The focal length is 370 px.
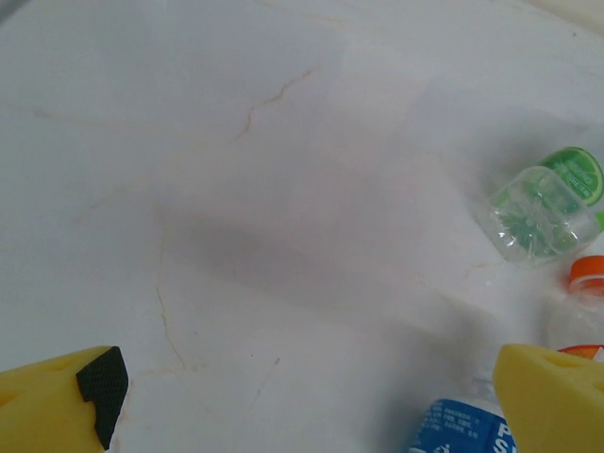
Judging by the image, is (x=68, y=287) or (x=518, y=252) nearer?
(x=68, y=287)

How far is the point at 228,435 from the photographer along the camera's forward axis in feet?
0.596

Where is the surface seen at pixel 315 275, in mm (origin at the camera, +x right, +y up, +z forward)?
(8, -30, 224)

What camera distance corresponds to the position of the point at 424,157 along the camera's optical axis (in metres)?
0.279

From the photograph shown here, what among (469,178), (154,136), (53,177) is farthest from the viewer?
(469,178)

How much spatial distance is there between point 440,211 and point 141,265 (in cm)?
19.8

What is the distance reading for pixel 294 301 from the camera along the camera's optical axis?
215mm

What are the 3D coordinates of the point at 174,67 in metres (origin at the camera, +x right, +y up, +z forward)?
(-0.092, 0.114, 0.265)

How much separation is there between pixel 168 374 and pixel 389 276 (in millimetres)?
138

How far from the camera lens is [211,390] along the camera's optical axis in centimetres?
18.8

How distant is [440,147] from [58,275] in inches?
10.52

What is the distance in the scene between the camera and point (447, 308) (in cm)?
23.3

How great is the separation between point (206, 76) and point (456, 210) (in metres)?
0.205

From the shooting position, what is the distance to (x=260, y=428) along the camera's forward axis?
0.185 m

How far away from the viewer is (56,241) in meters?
0.202

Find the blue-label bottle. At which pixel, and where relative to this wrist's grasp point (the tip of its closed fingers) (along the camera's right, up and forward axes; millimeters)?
(460,429), offset (67, -53, 66)

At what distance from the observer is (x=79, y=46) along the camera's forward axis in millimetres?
256

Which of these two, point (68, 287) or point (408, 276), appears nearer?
point (68, 287)
